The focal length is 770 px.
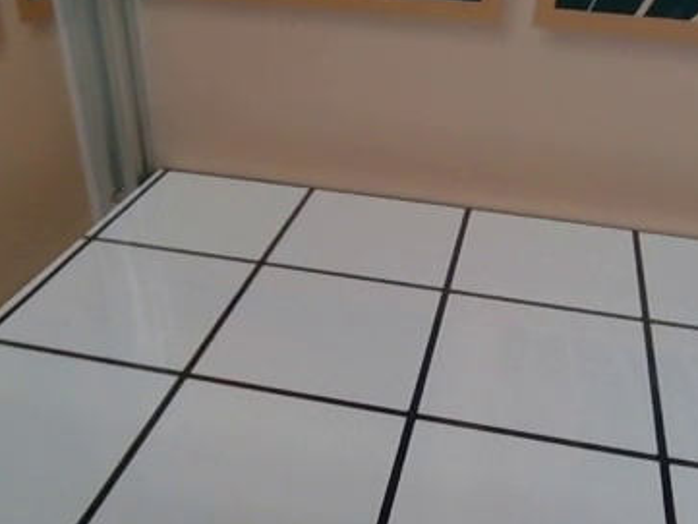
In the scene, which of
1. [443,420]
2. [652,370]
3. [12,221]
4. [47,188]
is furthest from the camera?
[47,188]

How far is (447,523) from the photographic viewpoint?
26.0 cm

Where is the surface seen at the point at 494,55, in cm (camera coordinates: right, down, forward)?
(8.6, -12.2, 46.8)

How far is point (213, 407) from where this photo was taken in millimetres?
313

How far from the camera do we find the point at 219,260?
418 mm

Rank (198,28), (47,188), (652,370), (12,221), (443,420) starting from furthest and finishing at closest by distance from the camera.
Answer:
(198,28) > (47,188) > (12,221) > (652,370) > (443,420)

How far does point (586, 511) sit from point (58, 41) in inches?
15.82

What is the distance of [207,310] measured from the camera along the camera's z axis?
0.376m

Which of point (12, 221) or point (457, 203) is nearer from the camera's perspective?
point (12, 221)

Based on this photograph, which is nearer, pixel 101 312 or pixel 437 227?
pixel 101 312

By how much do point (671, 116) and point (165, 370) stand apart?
1.070 ft

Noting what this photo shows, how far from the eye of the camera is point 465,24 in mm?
464

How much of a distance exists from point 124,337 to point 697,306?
0.933ft

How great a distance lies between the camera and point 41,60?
46.4 cm

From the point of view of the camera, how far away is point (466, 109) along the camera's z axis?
0.487 m

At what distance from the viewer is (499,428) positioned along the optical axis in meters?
0.303

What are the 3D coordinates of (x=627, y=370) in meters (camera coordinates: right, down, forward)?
(0.126, 0.049, 0.339)

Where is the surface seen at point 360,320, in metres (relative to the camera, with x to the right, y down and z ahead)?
(0.006, 0.029, 0.370)

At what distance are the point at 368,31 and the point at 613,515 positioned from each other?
327 millimetres

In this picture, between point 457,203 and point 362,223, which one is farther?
point 457,203

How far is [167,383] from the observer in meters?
0.325

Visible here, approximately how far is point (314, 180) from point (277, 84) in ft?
0.221

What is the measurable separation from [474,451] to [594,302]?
0.438ft
